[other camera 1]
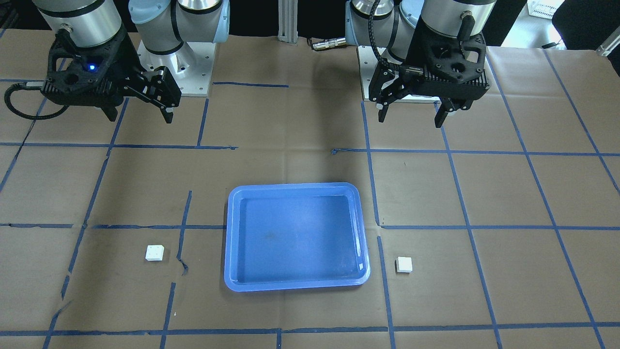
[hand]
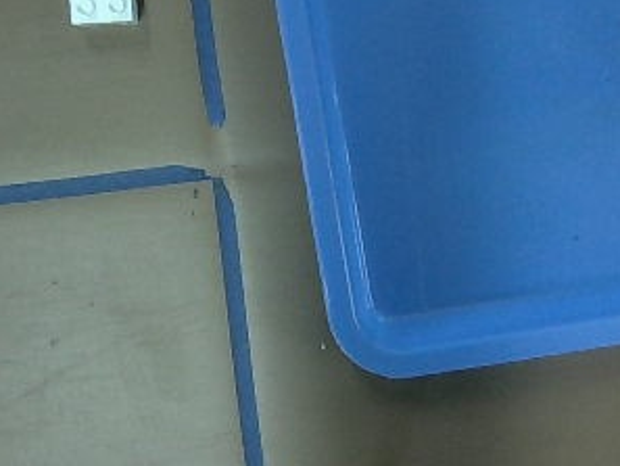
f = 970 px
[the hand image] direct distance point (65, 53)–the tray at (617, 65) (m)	0.292
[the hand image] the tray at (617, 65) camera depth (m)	0.513
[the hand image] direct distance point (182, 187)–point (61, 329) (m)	0.102
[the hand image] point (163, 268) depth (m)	0.522
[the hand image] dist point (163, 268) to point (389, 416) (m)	0.146
